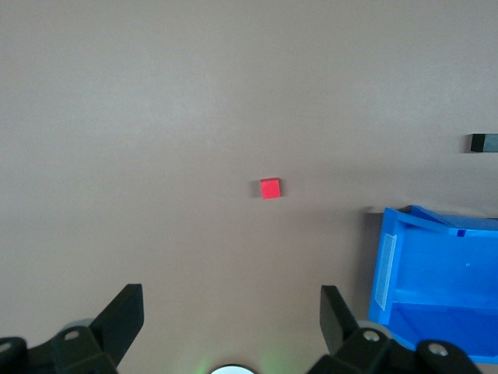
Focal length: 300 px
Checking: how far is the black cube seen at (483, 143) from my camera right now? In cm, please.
57.7 cm
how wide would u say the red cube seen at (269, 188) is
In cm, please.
3.9 cm
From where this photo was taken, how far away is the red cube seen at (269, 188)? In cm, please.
60.8 cm
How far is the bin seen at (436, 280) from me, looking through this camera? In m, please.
0.645 m
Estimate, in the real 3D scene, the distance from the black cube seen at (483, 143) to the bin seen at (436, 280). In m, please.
0.296 m
